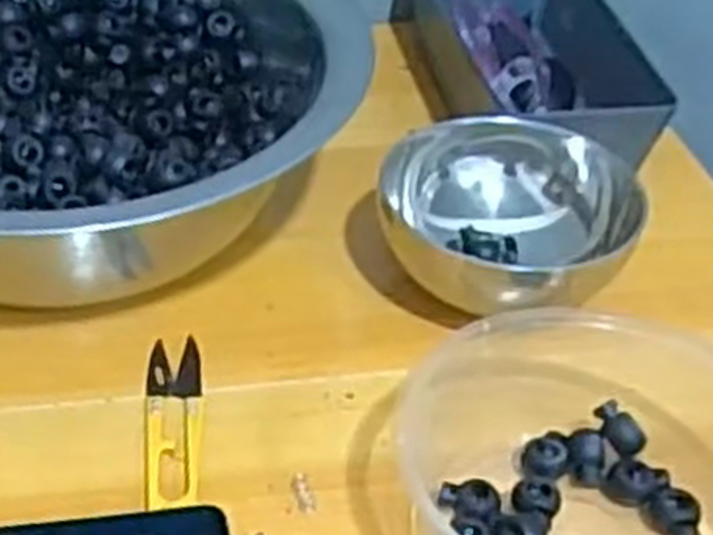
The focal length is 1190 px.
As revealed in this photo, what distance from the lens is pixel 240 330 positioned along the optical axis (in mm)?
534

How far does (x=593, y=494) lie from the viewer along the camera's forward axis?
0.48 metres

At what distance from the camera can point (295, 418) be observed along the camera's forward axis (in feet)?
1.64

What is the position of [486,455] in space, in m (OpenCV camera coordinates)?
(0.048, 0.075, 0.489)

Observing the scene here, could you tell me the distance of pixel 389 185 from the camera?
0.55m

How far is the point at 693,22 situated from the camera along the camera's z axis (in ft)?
2.69

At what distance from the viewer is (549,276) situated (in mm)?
535

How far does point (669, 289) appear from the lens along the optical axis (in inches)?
23.19

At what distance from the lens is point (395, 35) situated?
29.11 inches

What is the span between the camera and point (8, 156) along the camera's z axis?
499 mm
